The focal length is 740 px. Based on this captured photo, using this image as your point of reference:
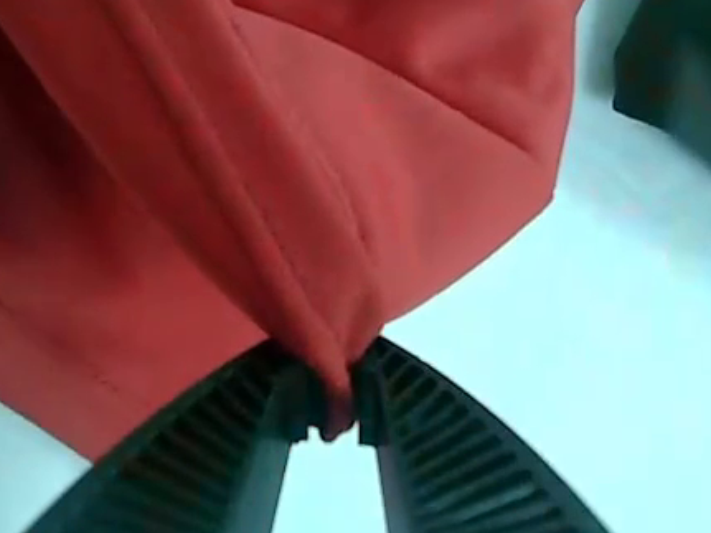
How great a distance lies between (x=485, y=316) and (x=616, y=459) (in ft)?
0.20

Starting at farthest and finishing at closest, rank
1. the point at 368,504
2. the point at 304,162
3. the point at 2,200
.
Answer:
the point at 368,504 > the point at 2,200 > the point at 304,162

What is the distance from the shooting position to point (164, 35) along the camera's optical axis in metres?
0.12

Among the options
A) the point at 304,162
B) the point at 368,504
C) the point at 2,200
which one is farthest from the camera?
the point at 368,504

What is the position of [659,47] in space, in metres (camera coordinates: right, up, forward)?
(0.080, 0.058, 0.194)

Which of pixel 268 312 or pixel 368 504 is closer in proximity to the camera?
pixel 268 312

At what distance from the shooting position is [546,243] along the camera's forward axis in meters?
0.21

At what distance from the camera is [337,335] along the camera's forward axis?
0.13 metres

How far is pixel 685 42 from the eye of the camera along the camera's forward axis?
189 mm

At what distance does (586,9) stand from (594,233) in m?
0.07

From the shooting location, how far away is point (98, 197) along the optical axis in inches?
6.43

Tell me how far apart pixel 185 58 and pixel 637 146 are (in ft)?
0.49

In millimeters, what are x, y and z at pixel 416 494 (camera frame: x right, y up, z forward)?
(8, -28, 92)

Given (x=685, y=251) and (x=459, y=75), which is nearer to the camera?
(x=459, y=75)

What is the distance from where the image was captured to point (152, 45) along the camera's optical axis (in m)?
0.12

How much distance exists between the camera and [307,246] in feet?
0.42

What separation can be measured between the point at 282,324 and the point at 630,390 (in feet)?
0.45

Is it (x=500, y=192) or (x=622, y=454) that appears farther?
(x=622, y=454)

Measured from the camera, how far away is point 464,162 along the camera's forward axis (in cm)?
17.6

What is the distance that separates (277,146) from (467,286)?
3.84 inches

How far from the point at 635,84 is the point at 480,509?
0.480 feet

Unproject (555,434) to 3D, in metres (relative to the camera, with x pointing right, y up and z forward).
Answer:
(0.058, -0.049, 0.216)

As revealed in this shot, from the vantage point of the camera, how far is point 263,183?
0.12m
